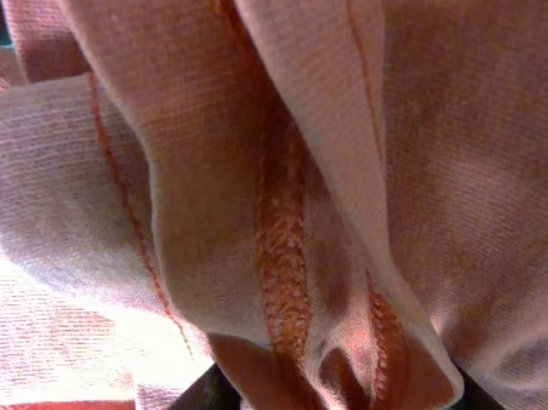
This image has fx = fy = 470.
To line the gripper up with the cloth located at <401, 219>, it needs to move 1.2 cm to the right.
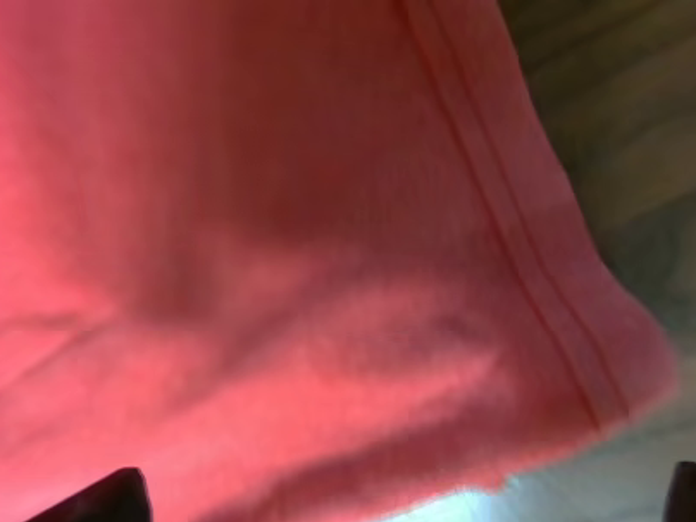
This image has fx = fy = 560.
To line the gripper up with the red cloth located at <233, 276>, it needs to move 4.2 cm to the left.
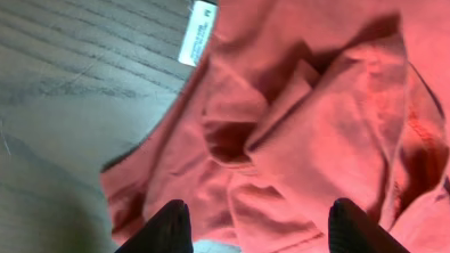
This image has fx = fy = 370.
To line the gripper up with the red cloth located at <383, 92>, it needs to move 6.1 cm to the right.
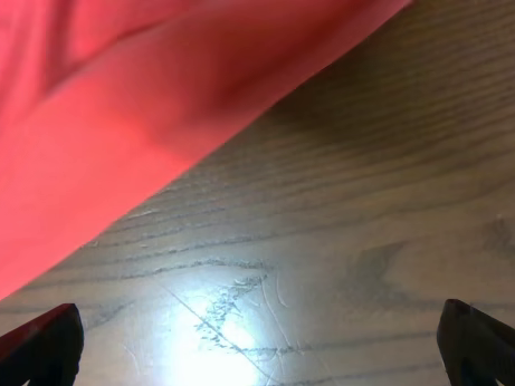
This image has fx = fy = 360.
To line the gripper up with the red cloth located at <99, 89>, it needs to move 8.3 cm to the left.
